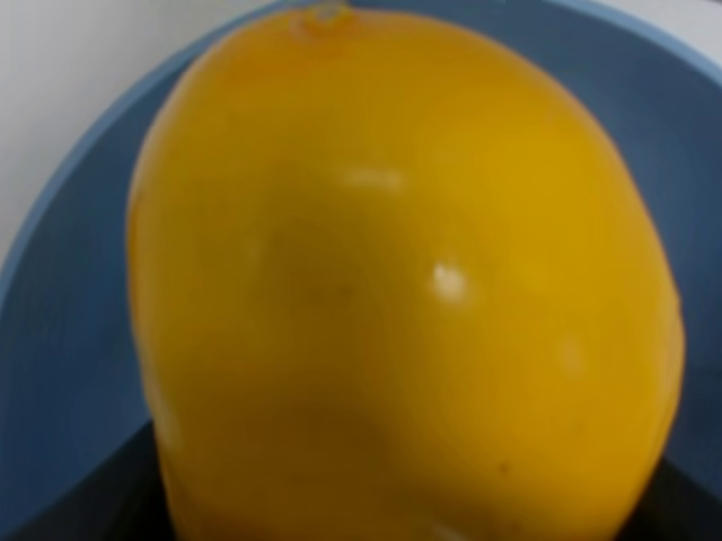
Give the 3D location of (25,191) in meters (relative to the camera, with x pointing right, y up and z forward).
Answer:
(-0.125, 0.031, 0.257)

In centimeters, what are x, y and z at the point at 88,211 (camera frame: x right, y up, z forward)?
(-7.3, 1.7, 18.7)

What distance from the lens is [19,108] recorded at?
261 millimetres

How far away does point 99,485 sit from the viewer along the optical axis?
101 mm

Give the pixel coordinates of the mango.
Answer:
[396,293]

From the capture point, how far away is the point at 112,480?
10.4cm

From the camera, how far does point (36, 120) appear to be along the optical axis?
0.26 metres

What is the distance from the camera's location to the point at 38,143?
0.26m

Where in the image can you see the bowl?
(69,338)

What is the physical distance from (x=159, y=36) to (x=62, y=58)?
0.04 meters

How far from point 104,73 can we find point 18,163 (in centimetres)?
4.7

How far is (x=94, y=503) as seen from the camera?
99mm

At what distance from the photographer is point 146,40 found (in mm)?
257

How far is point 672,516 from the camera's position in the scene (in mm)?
99
